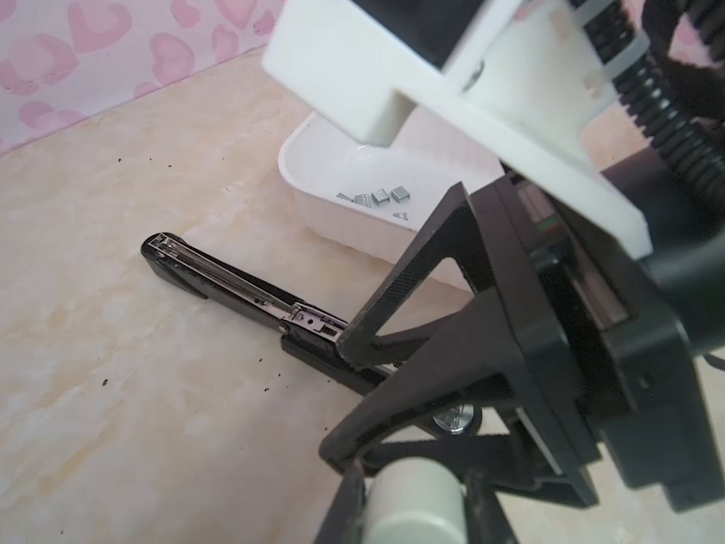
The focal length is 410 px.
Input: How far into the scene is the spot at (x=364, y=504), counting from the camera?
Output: Depth: 8.4 centimeters.
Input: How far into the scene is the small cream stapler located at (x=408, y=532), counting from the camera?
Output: Depth: 7.3 centimeters.
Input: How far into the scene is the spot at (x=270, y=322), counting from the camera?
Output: Depth: 31.0 centimeters.
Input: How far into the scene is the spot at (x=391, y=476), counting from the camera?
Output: Depth: 8.4 centimeters.
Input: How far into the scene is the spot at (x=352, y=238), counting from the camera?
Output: Depth: 34.8 centimeters.
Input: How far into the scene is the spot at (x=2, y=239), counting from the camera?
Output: Depth: 40.4 centimeters.
